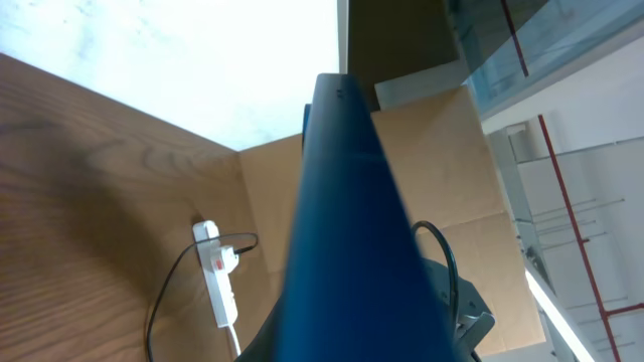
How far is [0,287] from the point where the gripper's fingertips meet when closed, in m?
0.330

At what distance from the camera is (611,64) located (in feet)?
6.138

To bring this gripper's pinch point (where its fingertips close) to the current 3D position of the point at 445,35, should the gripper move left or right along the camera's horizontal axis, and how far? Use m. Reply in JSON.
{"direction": "right", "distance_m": 0.365}

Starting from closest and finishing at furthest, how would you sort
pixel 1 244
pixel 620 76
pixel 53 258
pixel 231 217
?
pixel 1 244
pixel 53 258
pixel 231 217
pixel 620 76

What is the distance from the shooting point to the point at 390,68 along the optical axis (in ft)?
3.544

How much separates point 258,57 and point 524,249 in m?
3.352

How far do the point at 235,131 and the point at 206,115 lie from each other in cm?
15.1

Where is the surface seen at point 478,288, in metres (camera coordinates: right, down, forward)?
(0.466, 0.322, 0.982)

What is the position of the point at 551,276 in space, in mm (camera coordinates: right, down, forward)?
(1982, 823, 2817)

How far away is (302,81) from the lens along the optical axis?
617mm

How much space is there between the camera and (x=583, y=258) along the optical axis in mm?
2783

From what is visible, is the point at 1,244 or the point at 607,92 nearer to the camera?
the point at 1,244

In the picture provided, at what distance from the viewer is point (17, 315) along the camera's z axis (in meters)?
0.280

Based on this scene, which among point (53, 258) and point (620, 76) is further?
point (620, 76)

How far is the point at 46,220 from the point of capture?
0.332 m

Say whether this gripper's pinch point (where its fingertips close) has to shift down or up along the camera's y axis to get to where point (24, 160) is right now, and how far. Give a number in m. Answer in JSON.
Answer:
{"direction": "up", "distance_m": 0.055}

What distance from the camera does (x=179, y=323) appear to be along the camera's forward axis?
0.512m

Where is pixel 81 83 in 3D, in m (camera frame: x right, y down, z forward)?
(-0.326, -0.131, 0.434)

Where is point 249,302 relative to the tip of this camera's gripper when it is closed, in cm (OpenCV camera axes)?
(-19.0, 27.2, 73.1)

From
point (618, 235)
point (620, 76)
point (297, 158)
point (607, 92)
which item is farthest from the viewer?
point (618, 235)

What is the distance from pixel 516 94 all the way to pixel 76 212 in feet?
8.931

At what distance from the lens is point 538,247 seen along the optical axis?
9.442 feet

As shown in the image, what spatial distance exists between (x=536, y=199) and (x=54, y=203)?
333.3 centimetres

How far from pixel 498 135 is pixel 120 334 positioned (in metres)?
3.546

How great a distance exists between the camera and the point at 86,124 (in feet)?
1.394

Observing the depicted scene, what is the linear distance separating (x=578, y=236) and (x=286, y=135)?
9.742 ft

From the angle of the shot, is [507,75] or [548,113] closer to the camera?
[548,113]
